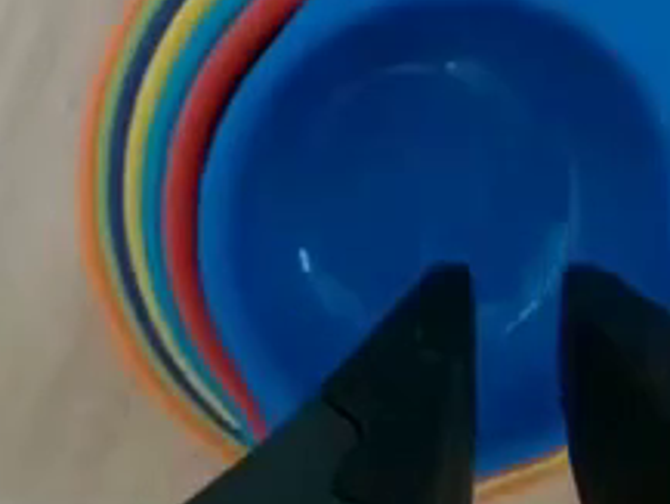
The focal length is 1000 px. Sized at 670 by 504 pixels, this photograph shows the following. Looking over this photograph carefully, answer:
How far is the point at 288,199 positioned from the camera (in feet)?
0.365

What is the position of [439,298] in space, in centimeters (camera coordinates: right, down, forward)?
(1.0, 0.4, 9.5)

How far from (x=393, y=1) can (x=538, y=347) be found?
0.041m

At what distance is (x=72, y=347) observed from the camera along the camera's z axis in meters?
0.174

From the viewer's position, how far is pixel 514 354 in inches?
4.39

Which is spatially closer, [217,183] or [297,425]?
[297,425]

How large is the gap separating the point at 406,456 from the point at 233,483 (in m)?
0.011

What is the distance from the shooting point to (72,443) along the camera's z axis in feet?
0.573

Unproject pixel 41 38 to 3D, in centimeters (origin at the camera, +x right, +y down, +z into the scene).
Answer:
(-4.9, -3.6, 17.2)

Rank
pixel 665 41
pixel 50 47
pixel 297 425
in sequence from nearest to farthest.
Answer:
pixel 297 425
pixel 665 41
pixel 50 47

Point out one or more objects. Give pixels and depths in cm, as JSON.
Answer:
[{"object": "top blue cup", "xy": [483, 168], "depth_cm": 11.2}]

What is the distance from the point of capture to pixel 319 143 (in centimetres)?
11.0

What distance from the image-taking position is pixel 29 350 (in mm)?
173

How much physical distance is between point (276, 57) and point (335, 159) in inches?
0.53

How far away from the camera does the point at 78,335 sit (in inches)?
6.86

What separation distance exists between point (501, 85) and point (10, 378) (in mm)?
103

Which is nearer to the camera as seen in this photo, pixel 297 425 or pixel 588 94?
pixel 297 425

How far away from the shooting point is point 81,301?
0.174 meters
